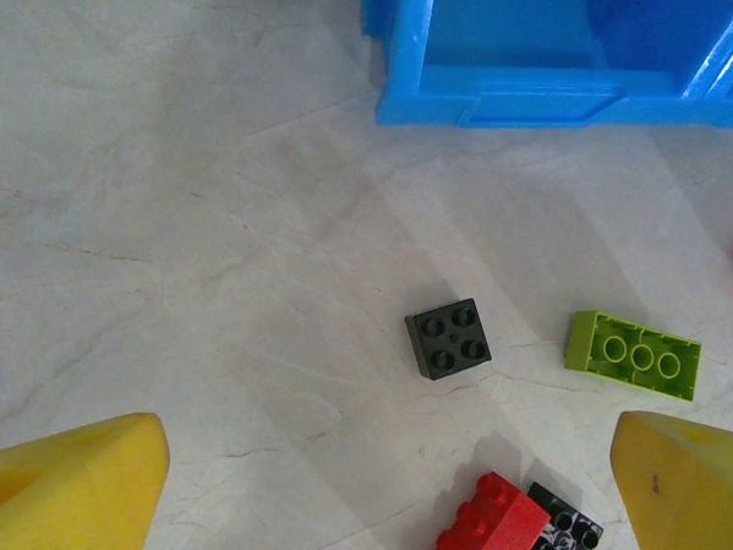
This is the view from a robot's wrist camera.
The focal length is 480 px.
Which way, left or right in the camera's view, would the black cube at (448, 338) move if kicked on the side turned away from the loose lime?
right

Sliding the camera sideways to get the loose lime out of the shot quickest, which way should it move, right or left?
left

